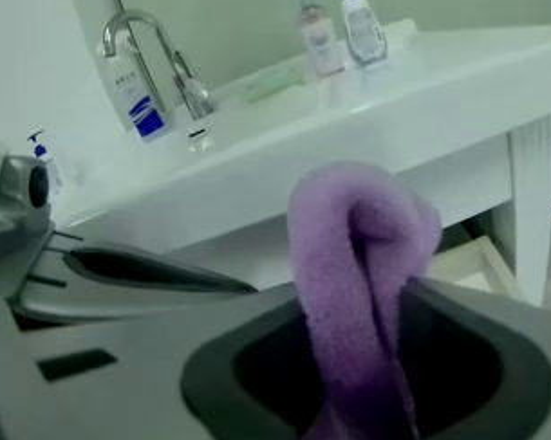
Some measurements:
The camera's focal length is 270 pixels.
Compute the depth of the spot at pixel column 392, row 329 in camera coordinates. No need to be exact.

10 cm

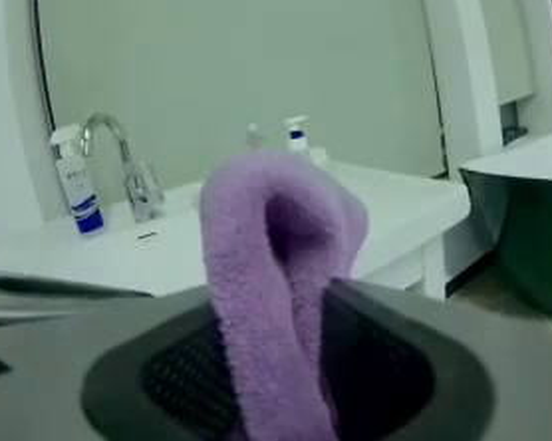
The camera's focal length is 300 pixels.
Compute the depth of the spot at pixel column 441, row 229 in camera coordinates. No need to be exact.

42 cm

